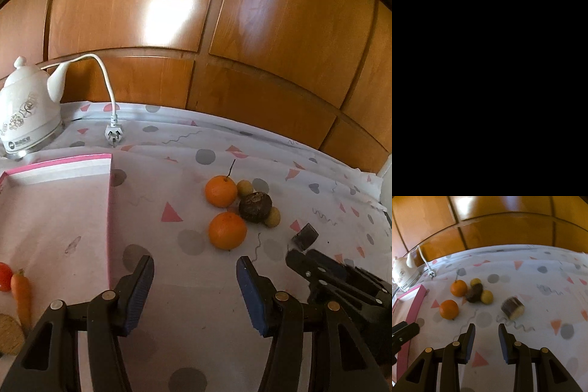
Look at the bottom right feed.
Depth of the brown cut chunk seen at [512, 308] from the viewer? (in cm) 13.8 centimeters
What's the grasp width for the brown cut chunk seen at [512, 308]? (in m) 0.032 meters
